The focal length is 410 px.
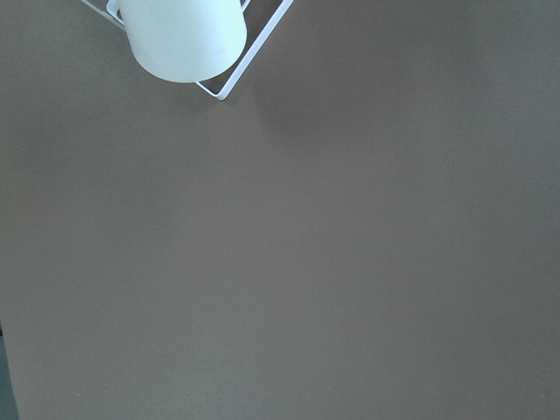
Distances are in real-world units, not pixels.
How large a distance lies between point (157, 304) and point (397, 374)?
217 mm

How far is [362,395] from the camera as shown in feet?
1.110

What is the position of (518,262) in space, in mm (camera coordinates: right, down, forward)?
(179, 37, 306)

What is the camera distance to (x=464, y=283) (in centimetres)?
31.6

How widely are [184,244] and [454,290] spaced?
0.228 m

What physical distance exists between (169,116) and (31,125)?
14.3 centimetres

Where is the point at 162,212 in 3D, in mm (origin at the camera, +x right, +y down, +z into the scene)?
(-106, 0, 364)

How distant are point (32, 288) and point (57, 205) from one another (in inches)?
3.46

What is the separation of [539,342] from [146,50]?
1.130 ft

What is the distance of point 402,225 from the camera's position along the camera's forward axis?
0.322 metres

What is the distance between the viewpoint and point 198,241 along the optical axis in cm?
35.9

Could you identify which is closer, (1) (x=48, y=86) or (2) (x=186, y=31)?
(2) (x=186, y=31)

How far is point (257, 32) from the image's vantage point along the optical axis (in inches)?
12.93

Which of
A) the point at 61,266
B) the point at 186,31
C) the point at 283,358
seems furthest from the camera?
the point at 61,266

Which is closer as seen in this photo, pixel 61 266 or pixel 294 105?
pixel 294 105

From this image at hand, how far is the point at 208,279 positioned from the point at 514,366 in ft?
0.836

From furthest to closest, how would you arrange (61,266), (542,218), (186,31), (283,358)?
(61,266) → (283,358) → (542,218) → (186,31)

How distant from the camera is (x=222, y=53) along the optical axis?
0.250 meters

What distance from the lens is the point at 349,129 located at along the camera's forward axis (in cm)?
32.5

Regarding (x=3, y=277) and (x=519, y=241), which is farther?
(x=3, y=277)

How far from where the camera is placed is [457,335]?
31.9cm

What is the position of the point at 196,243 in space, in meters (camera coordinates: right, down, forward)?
(-0.074, 0.028, 0.360)

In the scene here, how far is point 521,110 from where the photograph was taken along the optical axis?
29.8cm
